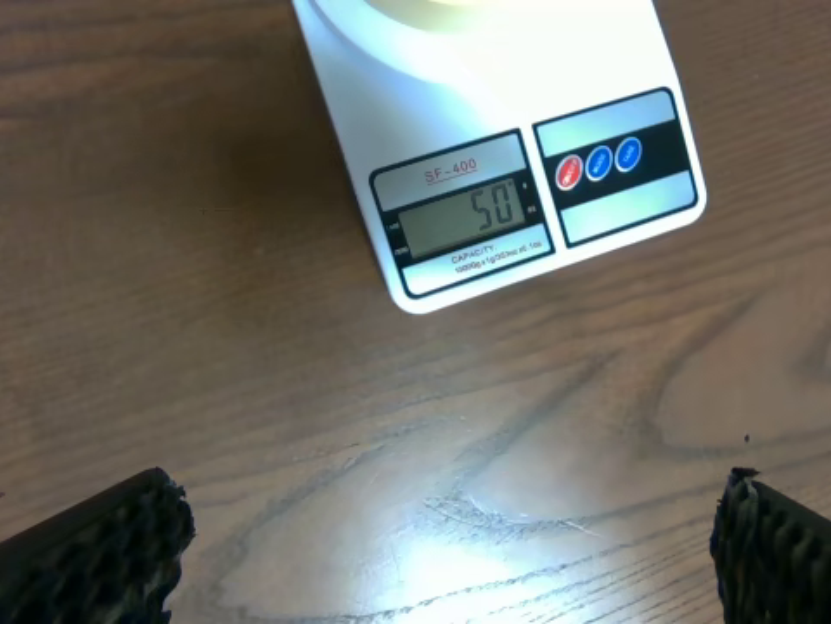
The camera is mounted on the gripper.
[request] For reaching the display, does the scale seen at column 506, row 101 go up or down in the picture?
[reply] down
[request] Quick check: is the display less than 1.9 inches wide?
[reply] yes
